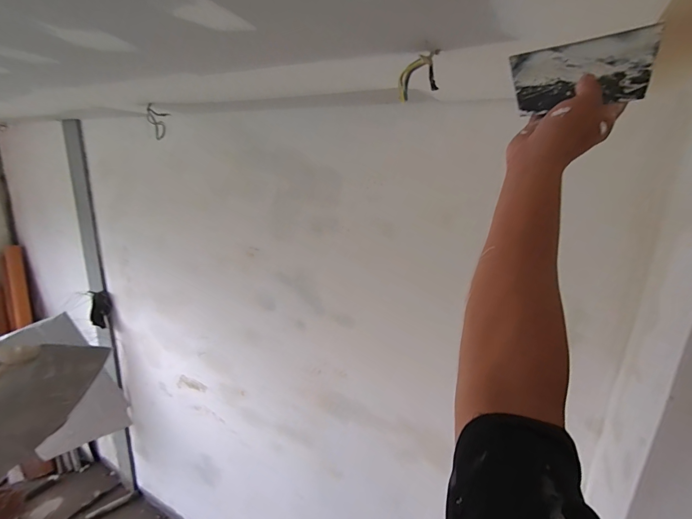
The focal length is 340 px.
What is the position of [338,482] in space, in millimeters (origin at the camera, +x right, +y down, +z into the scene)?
(-48, 1390, 2126)

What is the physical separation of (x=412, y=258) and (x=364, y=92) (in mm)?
689

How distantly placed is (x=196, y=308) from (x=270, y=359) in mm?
690

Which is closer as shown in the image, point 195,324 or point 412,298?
point 412,298

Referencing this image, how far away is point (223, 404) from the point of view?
85.29 inches

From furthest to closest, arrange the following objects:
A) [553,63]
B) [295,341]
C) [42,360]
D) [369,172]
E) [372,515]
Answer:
[372,515] → [295,341] → [369,172] → [553,63] → [42,360]

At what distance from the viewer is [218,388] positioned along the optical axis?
2159mm

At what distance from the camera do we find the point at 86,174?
2.330m

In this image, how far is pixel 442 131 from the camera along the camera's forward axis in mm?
1262

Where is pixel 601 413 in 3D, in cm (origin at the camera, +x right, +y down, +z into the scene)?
(81.5, 49.1, 109.2)

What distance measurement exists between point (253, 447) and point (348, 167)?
190.4 centimetres

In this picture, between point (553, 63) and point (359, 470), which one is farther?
point (359, 470)

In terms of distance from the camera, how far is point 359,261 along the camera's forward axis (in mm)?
1545

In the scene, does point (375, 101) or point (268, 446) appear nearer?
point (375, 101)

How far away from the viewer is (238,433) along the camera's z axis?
222.9 centimetres

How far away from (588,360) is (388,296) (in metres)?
0.756

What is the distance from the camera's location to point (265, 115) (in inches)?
55.84

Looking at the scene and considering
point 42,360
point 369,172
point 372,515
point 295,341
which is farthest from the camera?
point 372,515

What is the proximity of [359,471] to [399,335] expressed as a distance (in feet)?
3.622

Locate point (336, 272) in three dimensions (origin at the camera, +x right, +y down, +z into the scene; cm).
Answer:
(-4.4, 6.2, 158.4)

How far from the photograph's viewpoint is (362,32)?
771 millimetres

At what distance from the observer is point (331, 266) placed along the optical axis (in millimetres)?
1581

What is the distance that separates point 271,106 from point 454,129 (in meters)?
0.705
